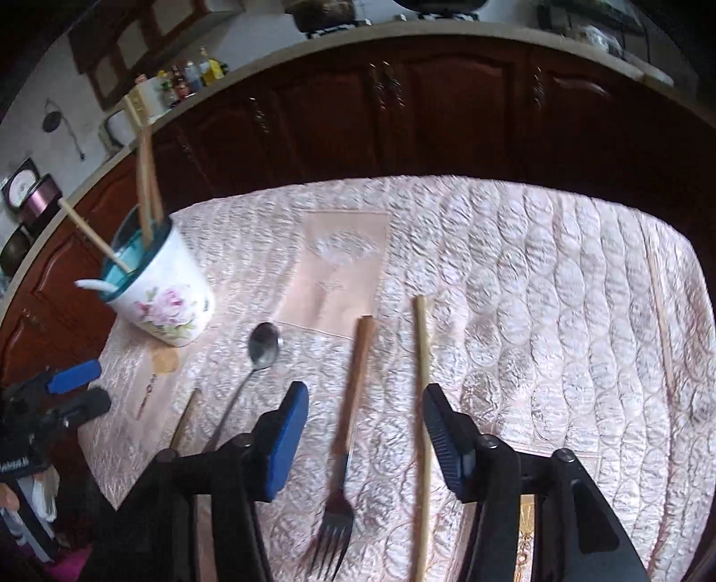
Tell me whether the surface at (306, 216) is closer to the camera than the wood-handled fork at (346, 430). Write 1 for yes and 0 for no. 0
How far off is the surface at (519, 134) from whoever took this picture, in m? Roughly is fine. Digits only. 0.57
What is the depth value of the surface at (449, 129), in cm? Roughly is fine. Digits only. 63
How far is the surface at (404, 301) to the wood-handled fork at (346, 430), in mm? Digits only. 119
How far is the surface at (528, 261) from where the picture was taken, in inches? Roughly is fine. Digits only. 8
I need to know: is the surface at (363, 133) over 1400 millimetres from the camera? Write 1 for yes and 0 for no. 0
